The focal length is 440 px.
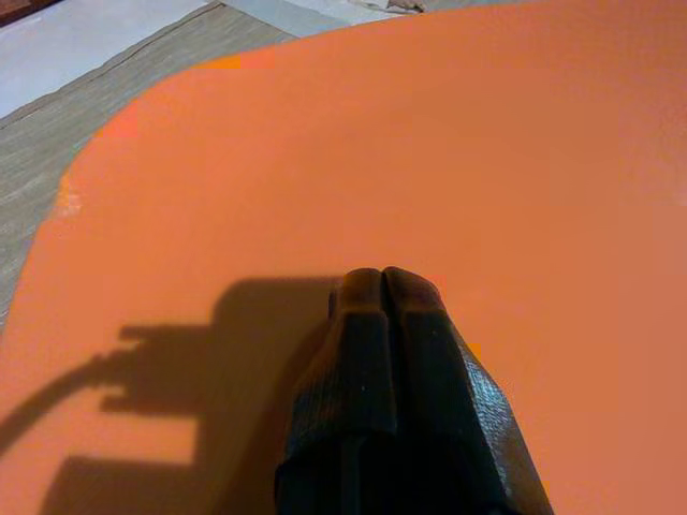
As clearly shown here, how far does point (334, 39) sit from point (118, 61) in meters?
0.13

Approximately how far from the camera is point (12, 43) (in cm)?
27.5

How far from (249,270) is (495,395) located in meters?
0.07

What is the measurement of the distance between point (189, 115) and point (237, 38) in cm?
8.4

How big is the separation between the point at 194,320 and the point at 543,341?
8.7 cm

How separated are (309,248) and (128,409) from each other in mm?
59

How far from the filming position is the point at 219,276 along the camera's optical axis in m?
0.12

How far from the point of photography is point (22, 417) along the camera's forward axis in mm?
98

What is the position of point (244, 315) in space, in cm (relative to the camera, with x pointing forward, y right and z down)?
(11.2, -2.6, 1.6)

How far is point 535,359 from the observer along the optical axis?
3.87 inches

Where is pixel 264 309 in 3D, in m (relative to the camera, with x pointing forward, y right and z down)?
(0.112, -0.021, 0.014)

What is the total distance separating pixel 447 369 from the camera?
6.3cm

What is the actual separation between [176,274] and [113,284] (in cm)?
1.8

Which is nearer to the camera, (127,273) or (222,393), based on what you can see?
(222,393)

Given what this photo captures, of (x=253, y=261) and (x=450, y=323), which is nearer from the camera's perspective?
(x=450, y=323)

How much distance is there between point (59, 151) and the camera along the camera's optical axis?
0.18m

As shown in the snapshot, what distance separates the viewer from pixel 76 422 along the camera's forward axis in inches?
3.85

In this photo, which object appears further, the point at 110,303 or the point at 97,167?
the point at 97,167

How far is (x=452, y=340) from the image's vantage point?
6.9 centimetres

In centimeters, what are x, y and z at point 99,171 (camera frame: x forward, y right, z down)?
(13.7, -7.9, -2.7)

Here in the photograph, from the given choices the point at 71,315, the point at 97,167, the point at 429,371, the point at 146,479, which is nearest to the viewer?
the point at 429,371

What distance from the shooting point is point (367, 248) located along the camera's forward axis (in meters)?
0.12

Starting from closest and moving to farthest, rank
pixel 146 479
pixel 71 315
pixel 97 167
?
pixel 146 479 → pixel 71 315 → pixel 97 167
